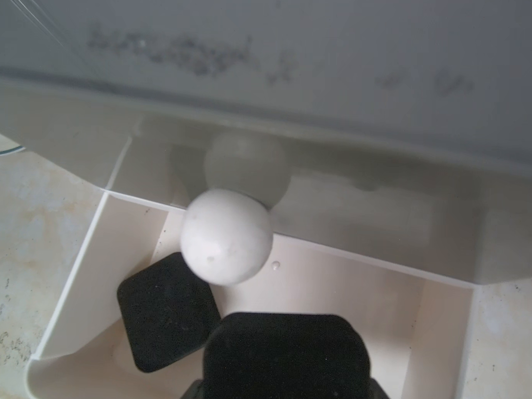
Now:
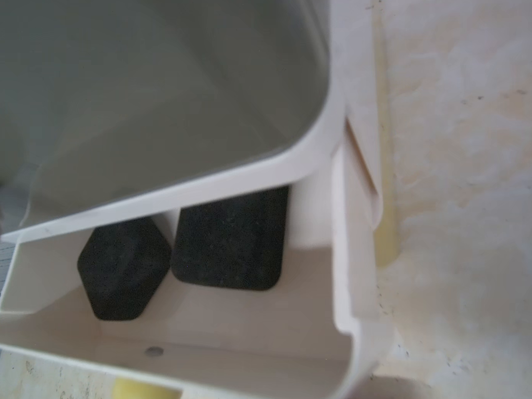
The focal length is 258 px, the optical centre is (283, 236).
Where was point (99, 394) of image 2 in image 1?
hidden
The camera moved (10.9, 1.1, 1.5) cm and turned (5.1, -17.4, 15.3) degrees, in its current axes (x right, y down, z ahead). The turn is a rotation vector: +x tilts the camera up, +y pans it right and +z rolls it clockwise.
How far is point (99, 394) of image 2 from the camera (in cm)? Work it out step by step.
Same point in image 1: hidden, so can't triangulate
Depth ≈ 29.5 cm
